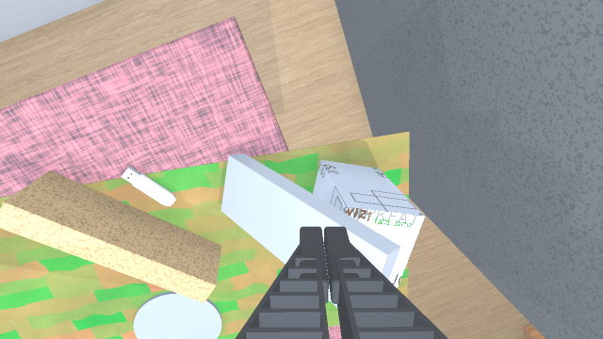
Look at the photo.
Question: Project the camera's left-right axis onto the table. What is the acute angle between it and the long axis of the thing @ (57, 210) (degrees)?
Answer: 34

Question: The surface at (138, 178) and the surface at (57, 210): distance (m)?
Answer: 0.067

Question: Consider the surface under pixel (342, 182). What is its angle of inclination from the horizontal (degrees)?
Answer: 90

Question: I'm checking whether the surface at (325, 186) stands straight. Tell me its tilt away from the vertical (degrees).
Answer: 0

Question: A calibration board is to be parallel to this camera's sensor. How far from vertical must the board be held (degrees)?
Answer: 66

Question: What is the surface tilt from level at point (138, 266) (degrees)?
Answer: 0

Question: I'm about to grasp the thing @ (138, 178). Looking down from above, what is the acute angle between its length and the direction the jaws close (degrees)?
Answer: 43

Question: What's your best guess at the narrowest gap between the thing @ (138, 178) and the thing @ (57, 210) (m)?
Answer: 0.019

